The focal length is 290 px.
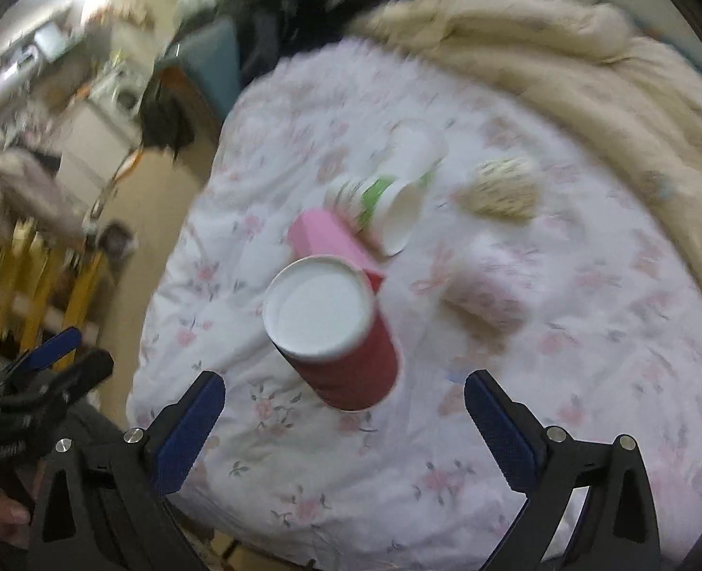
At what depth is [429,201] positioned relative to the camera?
314mm

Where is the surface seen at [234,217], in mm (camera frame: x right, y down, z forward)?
(-150, -88, 353)

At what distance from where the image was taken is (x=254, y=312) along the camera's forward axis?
0.296 metres

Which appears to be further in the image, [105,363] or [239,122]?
[239,122]

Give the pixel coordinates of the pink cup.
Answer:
(328,240)

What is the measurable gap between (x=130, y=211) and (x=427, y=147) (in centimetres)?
188.5

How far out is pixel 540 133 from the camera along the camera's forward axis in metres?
0.314

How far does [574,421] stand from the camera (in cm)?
17.4

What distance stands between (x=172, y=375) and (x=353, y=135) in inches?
15.54

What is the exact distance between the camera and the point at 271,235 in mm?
342

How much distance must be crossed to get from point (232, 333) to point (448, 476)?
0.807ft

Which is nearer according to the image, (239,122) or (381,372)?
(381,372)

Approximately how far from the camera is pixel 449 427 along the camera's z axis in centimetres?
20.6

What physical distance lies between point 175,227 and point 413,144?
1258mm

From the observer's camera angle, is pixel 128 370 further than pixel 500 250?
Yes

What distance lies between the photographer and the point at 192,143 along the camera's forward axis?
0.772 meters

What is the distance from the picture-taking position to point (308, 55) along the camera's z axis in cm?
59.6

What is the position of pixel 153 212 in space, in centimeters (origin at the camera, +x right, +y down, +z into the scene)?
(-108.1, -40.5, 130.4)

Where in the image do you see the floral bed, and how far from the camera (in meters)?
[451,474], 0.182 meters
